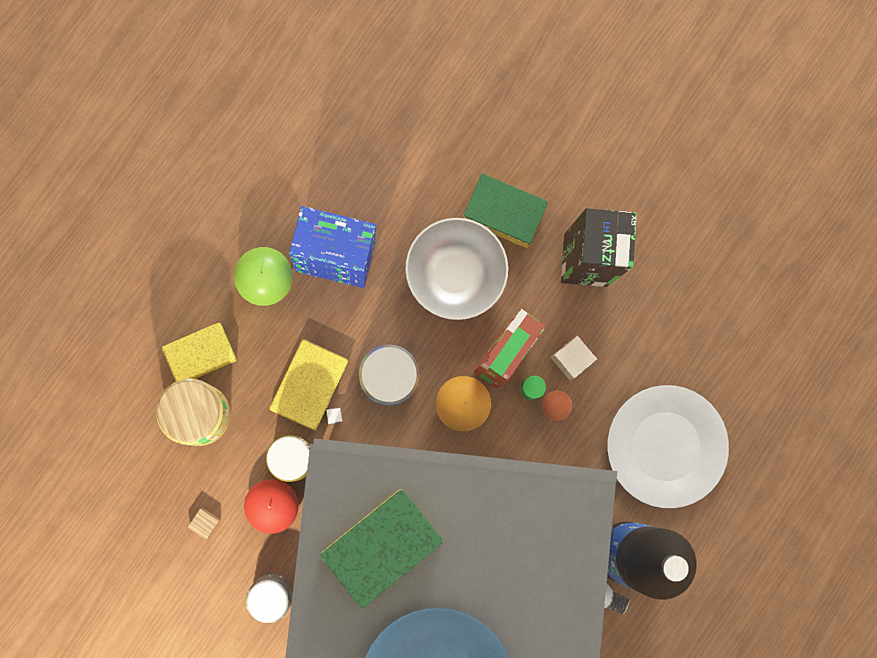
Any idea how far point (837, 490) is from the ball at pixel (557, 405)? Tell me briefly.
~0.4 m

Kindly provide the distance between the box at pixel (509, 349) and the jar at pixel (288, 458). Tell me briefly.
Estimated: 0.3 m.

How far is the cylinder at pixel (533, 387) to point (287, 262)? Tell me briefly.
I'd say 0.4 m.

